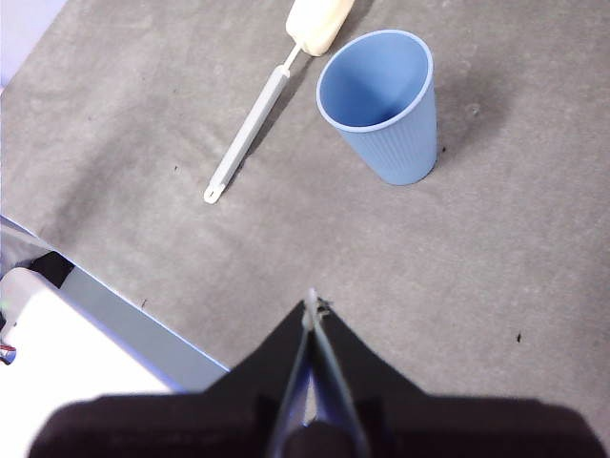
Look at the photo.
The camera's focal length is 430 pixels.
Only counting the approach direction, the ribbed blue cup seen at (376, 85) is forward of the fingertip plane by 252 mm.
The lateral shift required before the jaws line up with the ribbed blue cup seen at (376, 85) is 52 mm right.
For the arm to point straight at the ribbed blue cup seen at (376, 85), its up/down shift in the gripper's own frame is 54 mm up.
